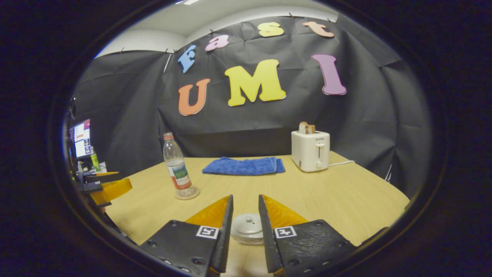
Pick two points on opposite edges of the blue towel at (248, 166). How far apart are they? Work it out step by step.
Real size: about 34.8 cm
Edges: (206, 166), (283, 166)
Apparent size = 283 - 206 = 77 px
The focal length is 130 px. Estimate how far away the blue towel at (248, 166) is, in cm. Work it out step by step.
Depth = focal length * real size / apparent size = 130 * 34.8 / 77 = 58.8 cm
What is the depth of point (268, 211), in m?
0.105
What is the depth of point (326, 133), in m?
0.411
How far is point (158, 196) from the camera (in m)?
0.327
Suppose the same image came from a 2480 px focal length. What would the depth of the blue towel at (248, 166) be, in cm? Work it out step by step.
Depth = focal length * real size / apparent size = 2480 * 34.8 / 77 = 1120.8 cm
